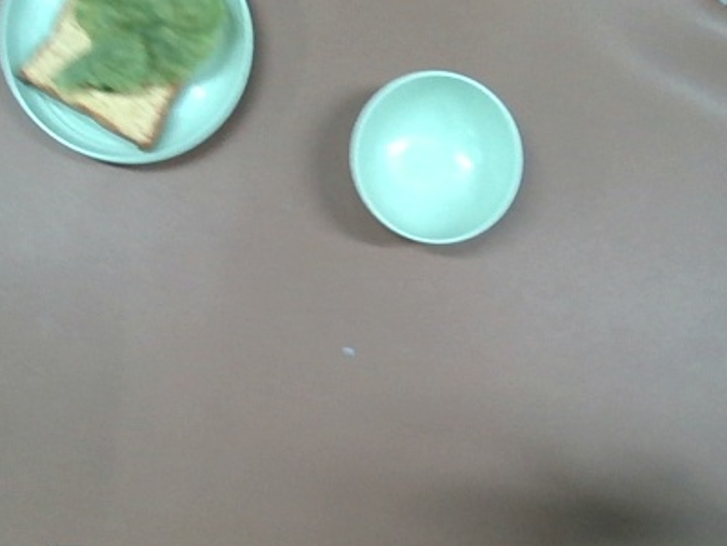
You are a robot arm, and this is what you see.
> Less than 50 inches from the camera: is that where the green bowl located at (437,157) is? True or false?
True.
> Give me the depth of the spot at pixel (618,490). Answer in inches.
Around 24.7 inches.
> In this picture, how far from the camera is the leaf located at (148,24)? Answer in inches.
Around 22.2 inches.
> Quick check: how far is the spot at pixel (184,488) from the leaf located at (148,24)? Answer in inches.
Around 15.0 inches.
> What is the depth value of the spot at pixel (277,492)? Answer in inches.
Around 23.3 inches.
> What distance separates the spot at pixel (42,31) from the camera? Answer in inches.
Around 22.5 inches.
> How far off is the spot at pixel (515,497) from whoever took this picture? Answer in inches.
Around 24.2 inches.
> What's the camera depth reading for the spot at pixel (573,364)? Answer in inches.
Around 24.7 inches.
